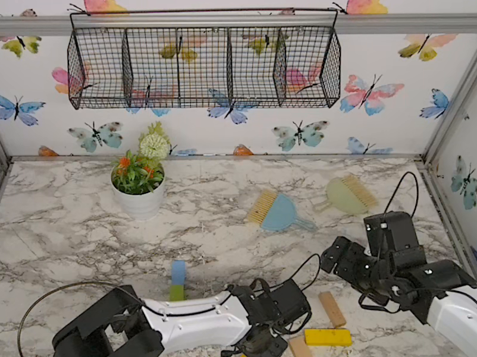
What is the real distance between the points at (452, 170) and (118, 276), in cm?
89.5
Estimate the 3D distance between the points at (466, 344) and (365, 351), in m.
0.397
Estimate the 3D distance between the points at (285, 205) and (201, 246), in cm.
24.4
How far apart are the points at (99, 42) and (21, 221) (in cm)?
46.9
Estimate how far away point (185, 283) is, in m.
0.988
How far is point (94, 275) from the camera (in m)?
1.006
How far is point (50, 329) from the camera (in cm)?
92.6
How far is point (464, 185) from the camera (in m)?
1.132
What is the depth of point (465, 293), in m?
0.551
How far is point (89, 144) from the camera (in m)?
1.244
